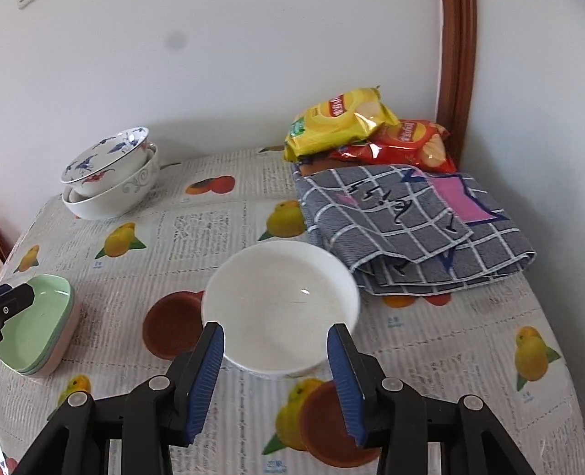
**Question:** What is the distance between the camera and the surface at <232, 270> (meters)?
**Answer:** Looks like 0.243 m.

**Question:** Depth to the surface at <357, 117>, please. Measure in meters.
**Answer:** About 0.384 m from the camera.

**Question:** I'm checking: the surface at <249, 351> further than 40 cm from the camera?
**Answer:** No.

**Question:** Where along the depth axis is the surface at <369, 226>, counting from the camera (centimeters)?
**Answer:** Maybe 29.2 cm.

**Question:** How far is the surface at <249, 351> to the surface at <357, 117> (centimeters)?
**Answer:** 34.6 cm

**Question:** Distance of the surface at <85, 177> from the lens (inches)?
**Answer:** About 13.0 in.

